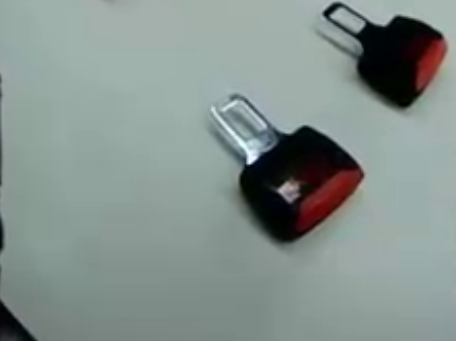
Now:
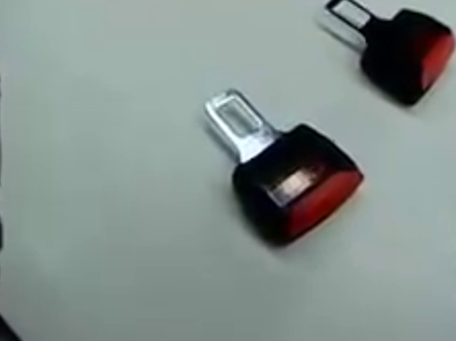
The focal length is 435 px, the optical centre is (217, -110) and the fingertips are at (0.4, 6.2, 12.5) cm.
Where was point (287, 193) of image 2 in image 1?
[293, 191]
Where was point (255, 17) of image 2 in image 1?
[255, 24]
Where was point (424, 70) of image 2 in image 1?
[418, 74]
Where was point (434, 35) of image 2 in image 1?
[427, 41]
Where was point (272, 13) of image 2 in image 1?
[271, 20]
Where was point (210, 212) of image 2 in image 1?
[216, 211]
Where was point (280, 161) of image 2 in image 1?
[284, 161]
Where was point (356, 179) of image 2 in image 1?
[357, 178]
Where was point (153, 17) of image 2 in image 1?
[155, 24]
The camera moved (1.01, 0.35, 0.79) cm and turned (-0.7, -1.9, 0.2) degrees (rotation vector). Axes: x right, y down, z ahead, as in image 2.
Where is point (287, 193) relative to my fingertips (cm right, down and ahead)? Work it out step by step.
Same point in image 1: (293, 191)
Lens distortion: too large to triangulate
Estimated depth ≈ 15.1 cm
Right of the camera ≈ 3.0 cm
Down from the camera ≈ 12.9 cm
Offset = (right, down, depth) − fingertips = (3.0, 12.9, 15.1) − (0.4, 6.2, 12.5) = (2.6, 6.7, 2.6) cm
If I closed now, would that point be between the fingertips? no
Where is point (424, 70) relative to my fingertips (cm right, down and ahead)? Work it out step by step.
Same point in image 1: (418, 74)
Lens distortion: too large to triangulate
Estimated depth ≈ 20.5 cm
Right of the camera ≈ 11.3 cm
Down from the camera ≈ 9.9 cm
Offset = (right, down, depth) − fingertips = (11.3, 9.9, 20.5) − (0.4, 6.2, 12.5) = (10.9, 3.7, 8.0) cm
If I closed now, would that point be between the fingertips? no
